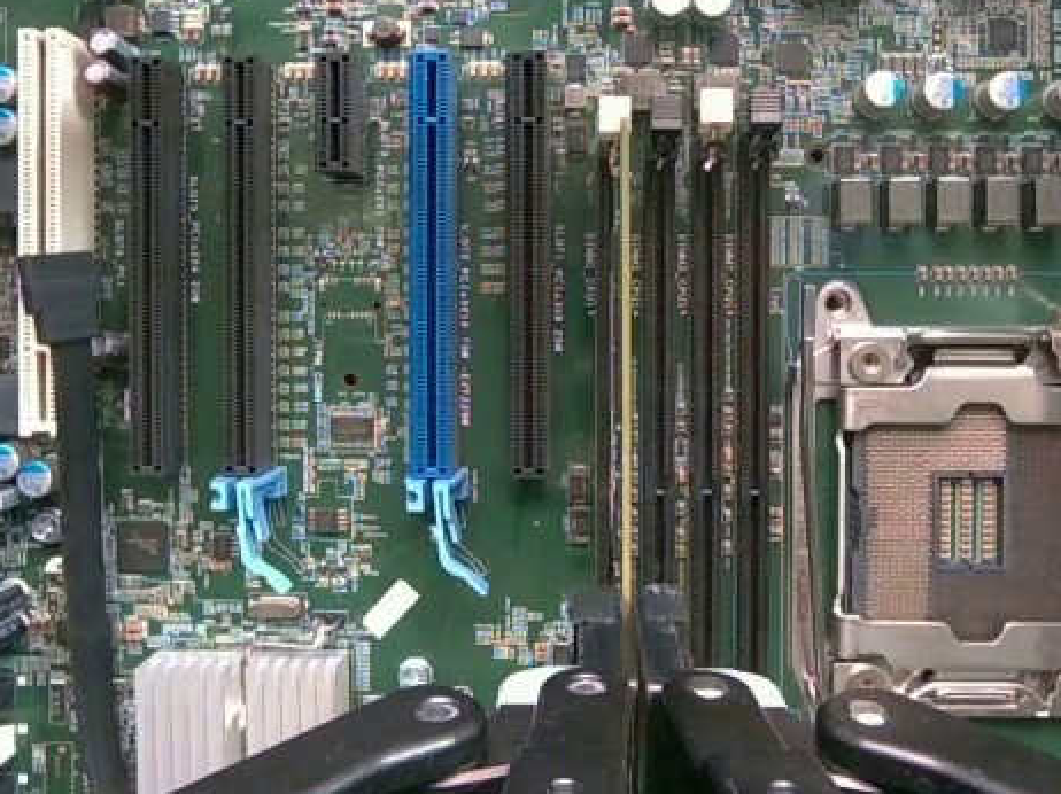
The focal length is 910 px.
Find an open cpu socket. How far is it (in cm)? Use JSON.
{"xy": [972, 519], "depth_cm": 19.7}
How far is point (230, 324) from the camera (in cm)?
19.8
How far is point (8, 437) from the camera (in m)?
0.201
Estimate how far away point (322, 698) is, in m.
0.194
